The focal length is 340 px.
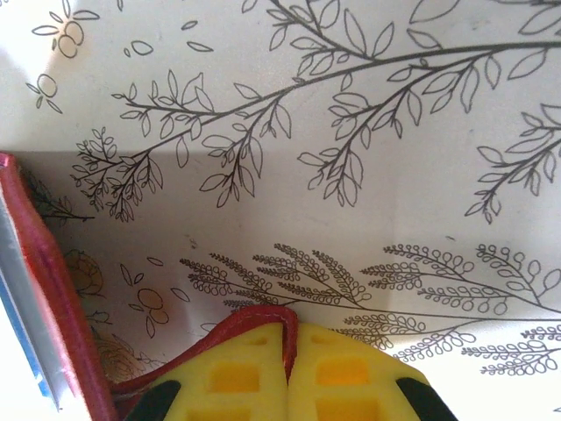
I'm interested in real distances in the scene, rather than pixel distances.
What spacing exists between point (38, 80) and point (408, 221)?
96mm

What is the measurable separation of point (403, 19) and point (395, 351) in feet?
0.24

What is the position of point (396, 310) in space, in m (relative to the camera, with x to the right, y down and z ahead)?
(0.027, 0.024, 0.081)

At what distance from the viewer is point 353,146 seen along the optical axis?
6.9cm

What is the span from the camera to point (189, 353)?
104 mm

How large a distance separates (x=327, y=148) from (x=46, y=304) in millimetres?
87

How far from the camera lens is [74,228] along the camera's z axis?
0.10 metres

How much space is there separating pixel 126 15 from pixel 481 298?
3.84 inches

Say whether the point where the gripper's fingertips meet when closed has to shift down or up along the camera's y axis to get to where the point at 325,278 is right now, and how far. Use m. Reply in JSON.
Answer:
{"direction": "up", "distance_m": 0.019}

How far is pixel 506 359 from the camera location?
0.08m

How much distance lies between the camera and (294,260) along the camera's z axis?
84 mm

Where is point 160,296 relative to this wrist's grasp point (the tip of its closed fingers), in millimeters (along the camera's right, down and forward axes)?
(-38, -10, 9)

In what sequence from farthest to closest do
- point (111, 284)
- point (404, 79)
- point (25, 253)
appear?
point (111, 284)
point (25, 253)
point (404, 79)

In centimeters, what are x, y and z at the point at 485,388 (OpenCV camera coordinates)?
(4.9, 4.3, 8.2)

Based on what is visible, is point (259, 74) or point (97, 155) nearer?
point (259, 74)

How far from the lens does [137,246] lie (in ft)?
0.32

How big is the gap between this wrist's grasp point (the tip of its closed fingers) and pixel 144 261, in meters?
0.05

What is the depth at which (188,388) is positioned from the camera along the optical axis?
6.0 cm

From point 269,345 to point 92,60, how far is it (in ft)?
0.25

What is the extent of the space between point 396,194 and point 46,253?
0.09 meters

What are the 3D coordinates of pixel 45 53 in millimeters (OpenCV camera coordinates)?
(-57, -38, 82)

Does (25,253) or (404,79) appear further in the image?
(25,253)

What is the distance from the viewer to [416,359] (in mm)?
85

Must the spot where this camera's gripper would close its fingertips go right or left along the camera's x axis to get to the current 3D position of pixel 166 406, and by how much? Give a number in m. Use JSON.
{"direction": "left", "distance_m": 0.020}

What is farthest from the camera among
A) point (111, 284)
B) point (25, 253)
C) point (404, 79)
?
point (111, 284)

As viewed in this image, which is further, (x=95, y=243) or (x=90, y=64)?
(x=95, y=243)

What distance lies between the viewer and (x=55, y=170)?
3.75 inches
